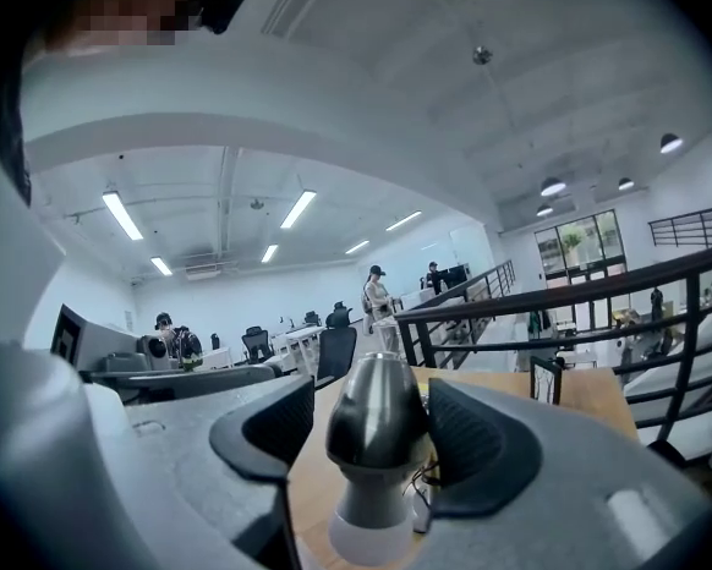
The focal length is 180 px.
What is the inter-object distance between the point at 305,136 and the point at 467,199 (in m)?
2.796

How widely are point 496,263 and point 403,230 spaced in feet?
9.888

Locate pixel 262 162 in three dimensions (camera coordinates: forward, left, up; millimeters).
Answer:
(2419, 1469, 1884)

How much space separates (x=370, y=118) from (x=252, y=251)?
16.242 ft

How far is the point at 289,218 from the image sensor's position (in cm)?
303.5

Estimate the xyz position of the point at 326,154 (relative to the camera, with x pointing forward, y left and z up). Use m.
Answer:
(1.055, 0.205, 0.841)

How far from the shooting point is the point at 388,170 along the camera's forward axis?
137.5cm

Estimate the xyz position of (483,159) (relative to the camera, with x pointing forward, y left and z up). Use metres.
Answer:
(3.250, -2.925, 2.949)

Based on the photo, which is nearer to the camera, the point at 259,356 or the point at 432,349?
the point at 432,349

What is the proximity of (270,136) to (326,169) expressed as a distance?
2.600 m

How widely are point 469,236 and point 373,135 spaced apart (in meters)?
4.353

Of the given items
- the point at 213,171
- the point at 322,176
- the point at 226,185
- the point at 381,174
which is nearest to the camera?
the point at 381,174

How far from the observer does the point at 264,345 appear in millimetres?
3422

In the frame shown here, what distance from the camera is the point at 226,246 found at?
14.434ft

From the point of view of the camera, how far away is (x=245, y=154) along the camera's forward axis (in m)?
2.153

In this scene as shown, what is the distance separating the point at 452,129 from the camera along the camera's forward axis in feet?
7.966

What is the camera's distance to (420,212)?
15.336 feet

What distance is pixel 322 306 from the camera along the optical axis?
19.633 ft

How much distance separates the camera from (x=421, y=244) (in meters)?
5.430

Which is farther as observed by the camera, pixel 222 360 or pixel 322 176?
pixel 222 360

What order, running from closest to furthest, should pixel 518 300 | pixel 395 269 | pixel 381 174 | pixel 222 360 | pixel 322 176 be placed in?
pixel 518 300 < pixel 381 174 < pixel 322 176 < pixel 222 360 < pixel 395 269

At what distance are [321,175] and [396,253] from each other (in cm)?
360.2

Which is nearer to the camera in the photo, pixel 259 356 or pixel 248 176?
pixel 248 176
